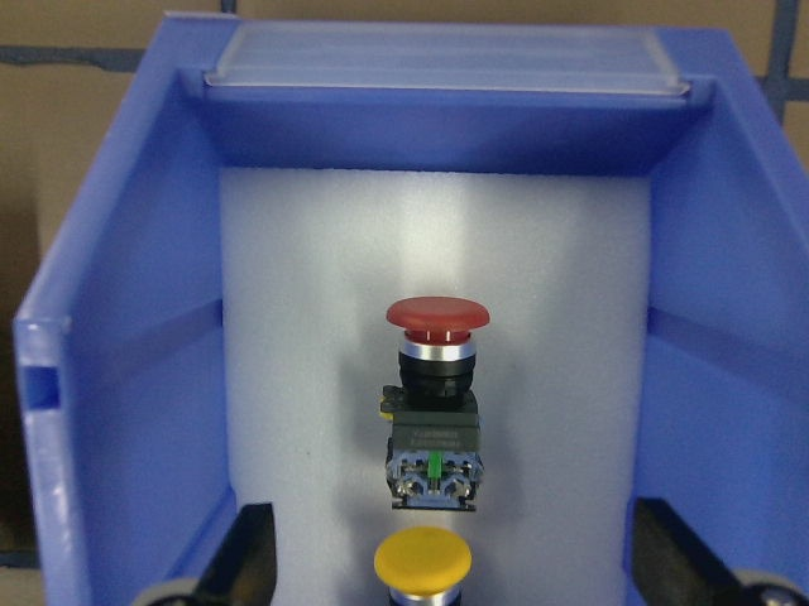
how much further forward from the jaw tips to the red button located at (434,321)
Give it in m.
Roughly 0.053 metres.
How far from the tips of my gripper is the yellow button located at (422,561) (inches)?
I estimate 3.3 inches.
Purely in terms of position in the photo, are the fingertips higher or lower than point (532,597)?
In the photo, the fingertips appear higher than point (532,597).
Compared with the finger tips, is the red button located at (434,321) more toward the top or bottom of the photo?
The red button located at (434,321) is nearer the top of the photo than the finger tips.
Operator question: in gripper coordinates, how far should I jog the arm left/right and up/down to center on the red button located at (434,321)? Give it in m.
Move 0.002 metres left and 0.046 metres up.
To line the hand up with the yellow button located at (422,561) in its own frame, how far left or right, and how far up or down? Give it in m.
Go 0.006 metres left and 0.051 metres down.
